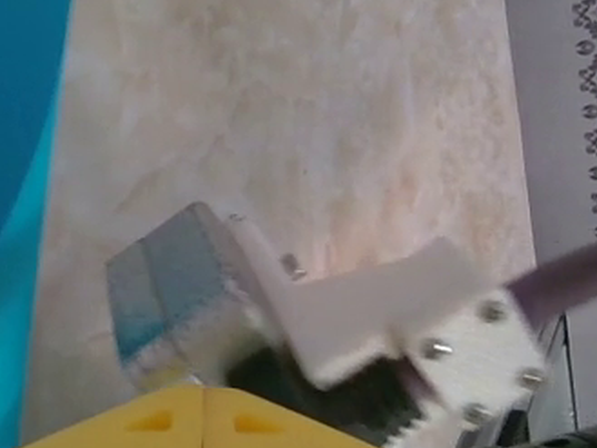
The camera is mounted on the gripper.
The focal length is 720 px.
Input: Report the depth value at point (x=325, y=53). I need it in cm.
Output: about 31.2 cm
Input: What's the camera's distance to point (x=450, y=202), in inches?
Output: about 18.3 in
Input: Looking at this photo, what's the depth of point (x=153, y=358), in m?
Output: about 0.109 m
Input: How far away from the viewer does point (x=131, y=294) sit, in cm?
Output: about 12.3 cm
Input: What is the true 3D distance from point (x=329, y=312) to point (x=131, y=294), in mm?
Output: about 36 mm
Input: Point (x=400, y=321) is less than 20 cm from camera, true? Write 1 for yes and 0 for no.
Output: 1
